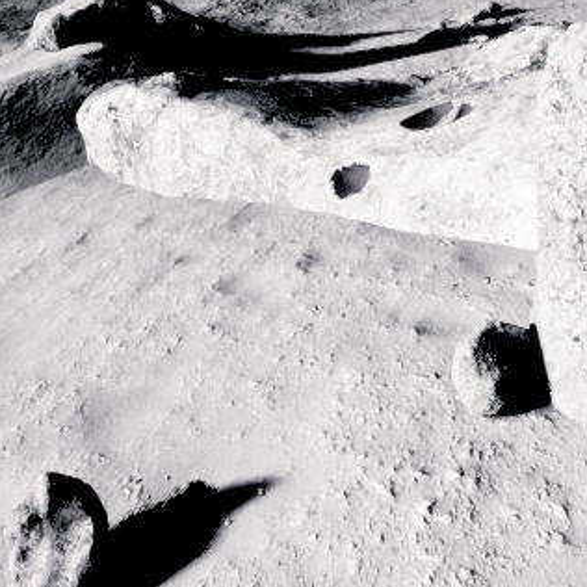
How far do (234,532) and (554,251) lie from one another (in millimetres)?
2772

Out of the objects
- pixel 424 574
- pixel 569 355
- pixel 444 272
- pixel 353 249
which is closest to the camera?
pixel 424 574

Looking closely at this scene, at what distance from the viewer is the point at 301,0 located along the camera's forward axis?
40643 millimetres

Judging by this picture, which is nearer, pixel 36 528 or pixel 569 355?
pixel 569 355

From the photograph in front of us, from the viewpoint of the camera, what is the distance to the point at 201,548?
405 centimetres

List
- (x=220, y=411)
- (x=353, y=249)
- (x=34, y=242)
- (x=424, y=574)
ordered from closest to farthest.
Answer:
1. (x=424, y=574)
2. (x=220, y=411)
3. (x=353, y=249)
4. (x=34, y=242)

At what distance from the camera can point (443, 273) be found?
6103 mm

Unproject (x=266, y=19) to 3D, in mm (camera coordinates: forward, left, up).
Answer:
(35745, 1566, 16980)

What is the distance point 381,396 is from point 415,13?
31.3 metres

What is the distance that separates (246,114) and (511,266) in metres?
6.64

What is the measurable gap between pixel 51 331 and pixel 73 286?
4.03 feet

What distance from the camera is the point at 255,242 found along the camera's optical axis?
27.5 ft

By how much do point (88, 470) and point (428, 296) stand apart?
3.36 m

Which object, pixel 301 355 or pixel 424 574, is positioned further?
pixel 301 355

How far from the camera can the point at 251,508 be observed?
4.19m

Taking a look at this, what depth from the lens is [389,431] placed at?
434cm

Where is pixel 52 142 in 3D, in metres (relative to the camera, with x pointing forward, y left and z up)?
(15.63, 6.07, 3.93)

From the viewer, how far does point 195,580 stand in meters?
3.85

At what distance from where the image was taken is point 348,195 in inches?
338

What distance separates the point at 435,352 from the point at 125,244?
6.35 meters

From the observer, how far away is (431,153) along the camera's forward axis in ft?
24.6

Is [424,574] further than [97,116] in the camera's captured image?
No

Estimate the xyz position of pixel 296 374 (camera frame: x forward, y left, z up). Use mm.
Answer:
(5374, -51, -697)
